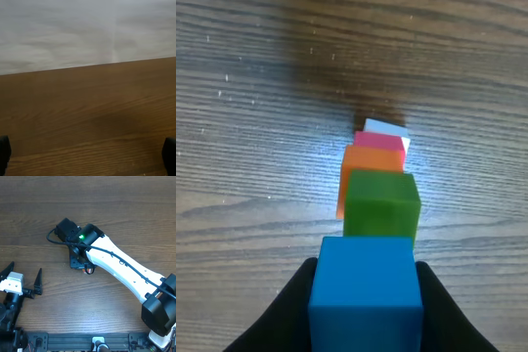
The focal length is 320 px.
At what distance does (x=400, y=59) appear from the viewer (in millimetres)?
186

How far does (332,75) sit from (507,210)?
148 millimetres

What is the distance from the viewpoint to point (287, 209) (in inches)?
8.89

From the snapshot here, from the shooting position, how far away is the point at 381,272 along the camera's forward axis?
0.08 m

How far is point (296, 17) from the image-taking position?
0.18 m

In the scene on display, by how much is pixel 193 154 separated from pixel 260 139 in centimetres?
4.7

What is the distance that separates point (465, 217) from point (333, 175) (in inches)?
3.81

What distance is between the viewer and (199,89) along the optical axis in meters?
0.20

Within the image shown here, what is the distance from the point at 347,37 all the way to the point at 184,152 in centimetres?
12.9

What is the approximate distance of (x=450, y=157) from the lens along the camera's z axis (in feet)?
0.68

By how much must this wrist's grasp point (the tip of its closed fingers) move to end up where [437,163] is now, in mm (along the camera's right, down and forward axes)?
(51, -40, 109)

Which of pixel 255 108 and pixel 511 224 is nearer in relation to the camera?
pixel 255 108

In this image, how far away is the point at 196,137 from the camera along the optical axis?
21.0 cm

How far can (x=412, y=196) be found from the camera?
0.364 feet

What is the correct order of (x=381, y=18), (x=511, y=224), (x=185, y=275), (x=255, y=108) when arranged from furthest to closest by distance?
1. (x=185, y=275)
2. (x=511, y=224)
3. (x=255, y=108)
4. (x=381, y=18)

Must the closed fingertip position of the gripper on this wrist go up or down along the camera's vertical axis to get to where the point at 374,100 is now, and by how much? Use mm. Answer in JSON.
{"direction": "up", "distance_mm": 77}

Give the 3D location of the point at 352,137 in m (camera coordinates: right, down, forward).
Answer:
(0.001, -0.025, 0.205)

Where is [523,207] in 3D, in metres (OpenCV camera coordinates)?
(0.119, 0.021, 0.216)

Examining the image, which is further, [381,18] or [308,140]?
[308,140]

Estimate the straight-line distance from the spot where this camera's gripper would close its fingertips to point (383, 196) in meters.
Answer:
0.03

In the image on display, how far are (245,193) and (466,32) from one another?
17.2 centimetres

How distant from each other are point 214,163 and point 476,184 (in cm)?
17.5

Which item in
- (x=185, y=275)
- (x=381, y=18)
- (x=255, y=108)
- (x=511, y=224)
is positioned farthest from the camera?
(x=185, y=275)

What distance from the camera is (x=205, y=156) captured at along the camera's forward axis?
214 millimetres

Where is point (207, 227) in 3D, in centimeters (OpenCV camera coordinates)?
(-10.4, 3.7, 23.4)

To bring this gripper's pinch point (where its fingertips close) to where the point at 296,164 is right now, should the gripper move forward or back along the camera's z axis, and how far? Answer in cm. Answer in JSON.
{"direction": "forward", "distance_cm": 11.4}
